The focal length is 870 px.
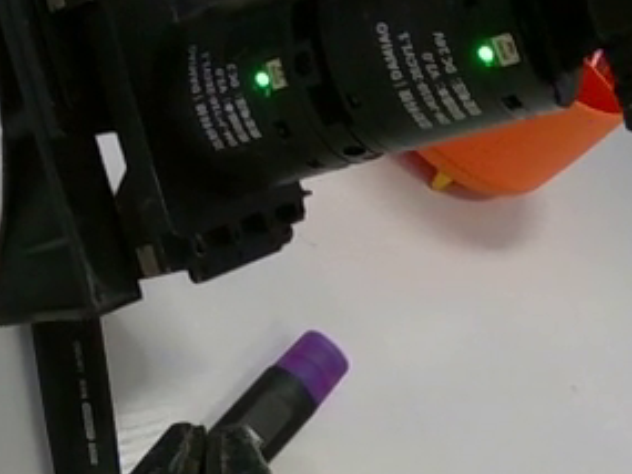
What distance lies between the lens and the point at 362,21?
8.33 inches

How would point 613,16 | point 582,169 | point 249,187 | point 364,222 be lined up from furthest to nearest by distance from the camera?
1. point 582,169
2. point 364,222
3. point 249,187
4. point 613,16

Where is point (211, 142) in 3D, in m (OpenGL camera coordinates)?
(-0.029, 0.026, -0.244)

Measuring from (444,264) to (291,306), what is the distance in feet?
0.41

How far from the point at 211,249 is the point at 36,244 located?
0.06 meters

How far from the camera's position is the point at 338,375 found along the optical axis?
37.8cm

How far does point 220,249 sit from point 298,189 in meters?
0.04

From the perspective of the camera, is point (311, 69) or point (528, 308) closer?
point (311, 69)

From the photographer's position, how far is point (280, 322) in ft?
1.29

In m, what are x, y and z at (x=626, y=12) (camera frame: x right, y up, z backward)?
(0.060, 0.043, -0.181)

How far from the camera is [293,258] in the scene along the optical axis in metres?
0.43

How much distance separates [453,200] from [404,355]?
140mm

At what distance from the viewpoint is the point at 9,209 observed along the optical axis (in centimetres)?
27.3

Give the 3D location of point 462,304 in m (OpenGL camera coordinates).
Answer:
(0.079, -0.038, -0.482)

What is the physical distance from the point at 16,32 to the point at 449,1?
118mm

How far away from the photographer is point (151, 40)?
0.808ft

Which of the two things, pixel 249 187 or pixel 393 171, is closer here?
pixel 249 187

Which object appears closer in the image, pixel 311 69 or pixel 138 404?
pixel 311 69

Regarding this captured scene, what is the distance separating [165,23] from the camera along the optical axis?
0.25 meters

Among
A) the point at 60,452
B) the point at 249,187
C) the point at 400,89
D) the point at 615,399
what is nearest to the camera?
the point at 400,89

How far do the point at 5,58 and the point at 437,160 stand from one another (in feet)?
1.00

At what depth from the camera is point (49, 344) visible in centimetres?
30.7

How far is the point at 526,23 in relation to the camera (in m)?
0.20
